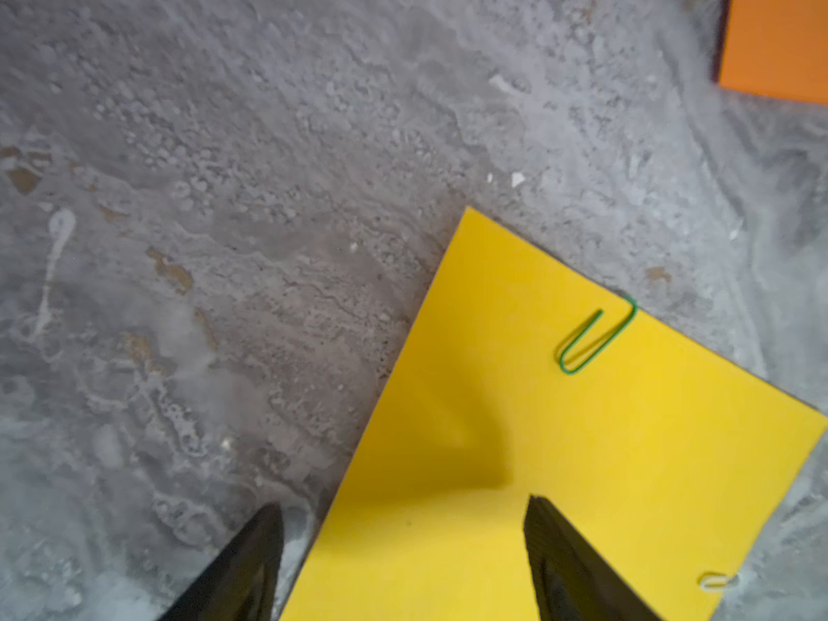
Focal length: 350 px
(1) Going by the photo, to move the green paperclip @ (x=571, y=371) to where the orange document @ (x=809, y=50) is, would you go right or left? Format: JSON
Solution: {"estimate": "right"}
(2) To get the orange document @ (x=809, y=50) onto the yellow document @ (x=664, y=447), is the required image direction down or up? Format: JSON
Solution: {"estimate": "down"}
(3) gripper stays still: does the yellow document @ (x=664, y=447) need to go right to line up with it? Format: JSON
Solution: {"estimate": false}
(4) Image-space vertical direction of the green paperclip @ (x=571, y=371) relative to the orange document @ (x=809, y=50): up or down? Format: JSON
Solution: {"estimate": "down"}
